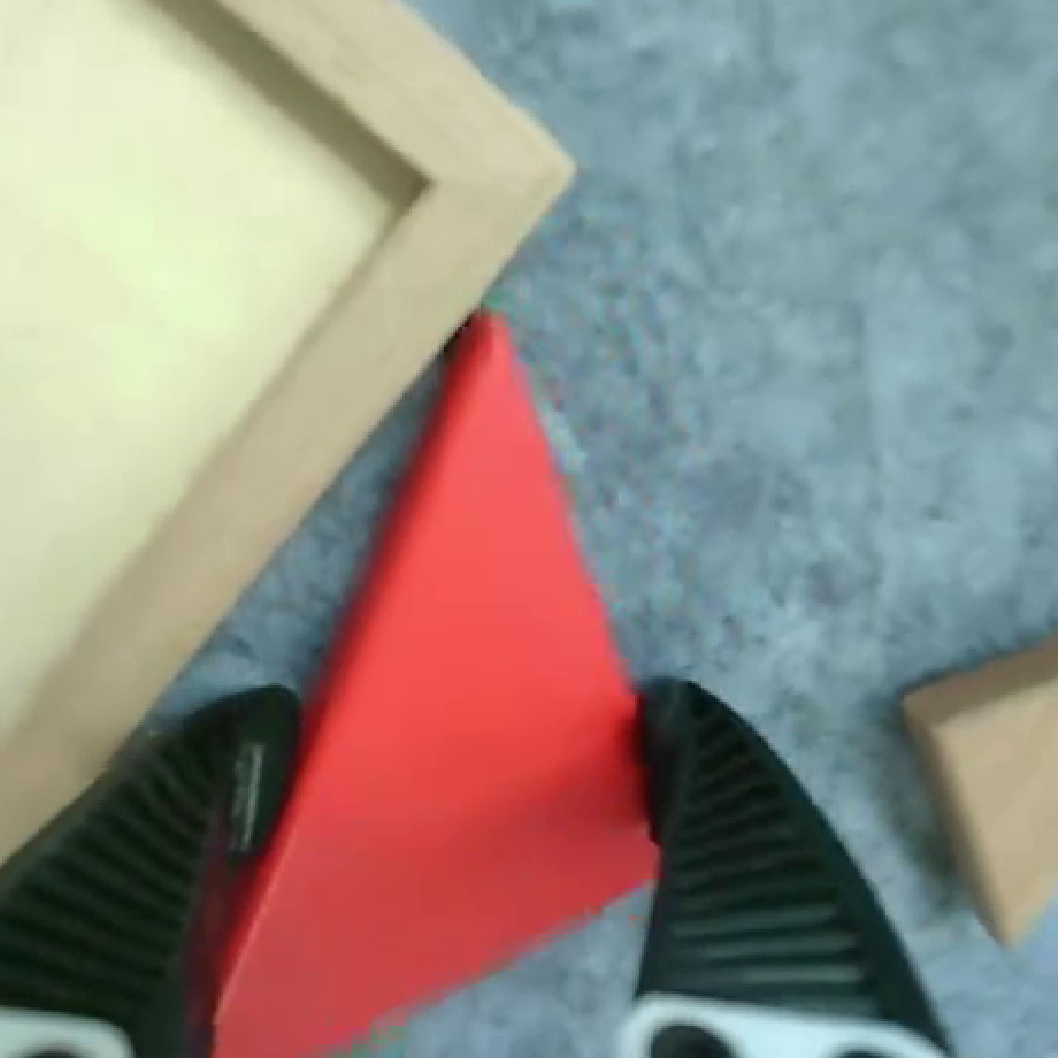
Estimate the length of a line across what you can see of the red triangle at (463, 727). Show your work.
Actual size ≈ 3.7 cm
Edge pixels: (326, 679), (641, 790)
Size in pixels = √((641 − 326)² + (790 − 679)²) = 334 px
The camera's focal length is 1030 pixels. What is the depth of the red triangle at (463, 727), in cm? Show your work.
Distance from the camera = focal length × actual size ÷ size in pixels = 1030 × 3.7 ÷ 334 = 11.4 cm
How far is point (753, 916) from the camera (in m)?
0.087
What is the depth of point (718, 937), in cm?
8.5
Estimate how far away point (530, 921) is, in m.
0.117
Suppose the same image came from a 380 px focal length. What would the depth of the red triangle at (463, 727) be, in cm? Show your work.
Distance from the camera = focal length × actual size ÷ size in pixels = 380 × 3.7 ÷ 334 = 4.2 cm
